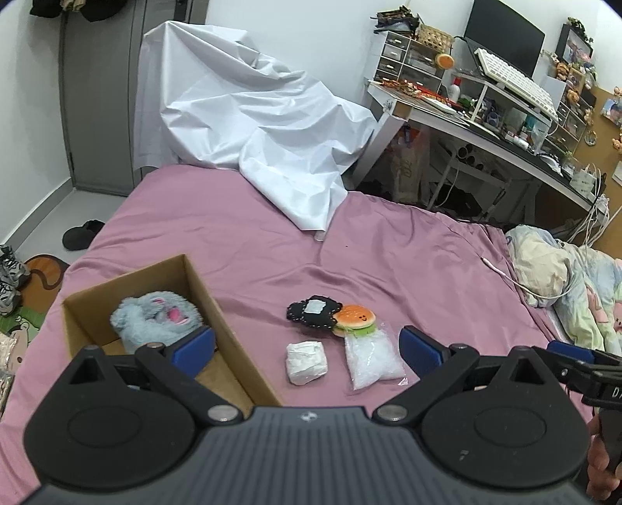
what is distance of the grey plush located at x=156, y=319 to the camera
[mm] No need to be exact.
263
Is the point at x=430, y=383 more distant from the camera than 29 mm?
yes
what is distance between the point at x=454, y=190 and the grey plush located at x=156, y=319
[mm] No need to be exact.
1151
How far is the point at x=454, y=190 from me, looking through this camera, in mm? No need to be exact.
1059
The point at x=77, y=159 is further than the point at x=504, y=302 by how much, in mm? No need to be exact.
593
